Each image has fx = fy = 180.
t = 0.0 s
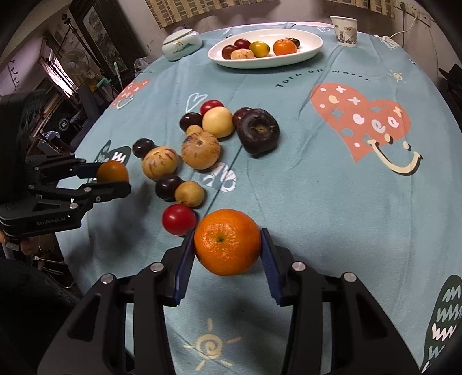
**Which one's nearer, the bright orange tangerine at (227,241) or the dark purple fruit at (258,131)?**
The bright orange tangerine

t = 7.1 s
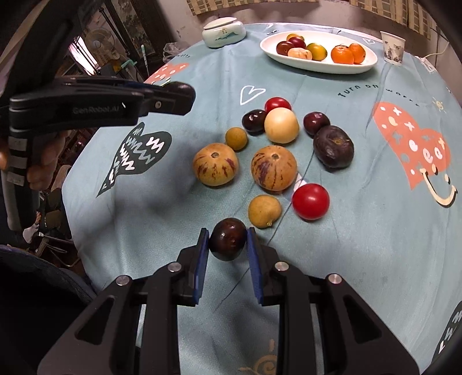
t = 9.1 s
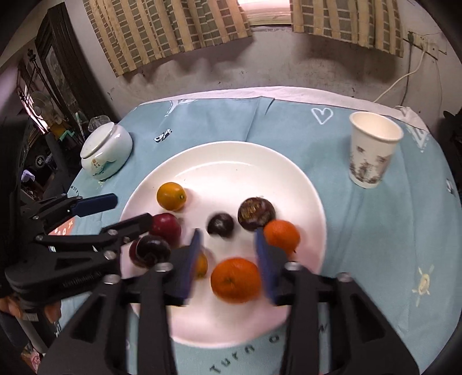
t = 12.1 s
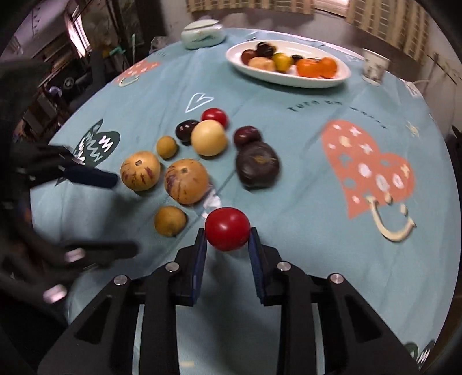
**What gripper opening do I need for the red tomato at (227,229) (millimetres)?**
30 millimeters

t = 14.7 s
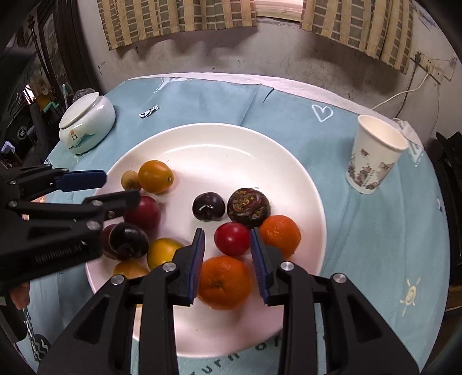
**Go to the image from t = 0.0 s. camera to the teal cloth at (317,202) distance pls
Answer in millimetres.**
142 millimeters

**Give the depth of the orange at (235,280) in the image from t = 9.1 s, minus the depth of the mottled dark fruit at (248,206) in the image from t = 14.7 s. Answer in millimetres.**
-26 millimeters

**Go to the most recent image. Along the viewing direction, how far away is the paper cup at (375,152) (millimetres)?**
136 millimeters

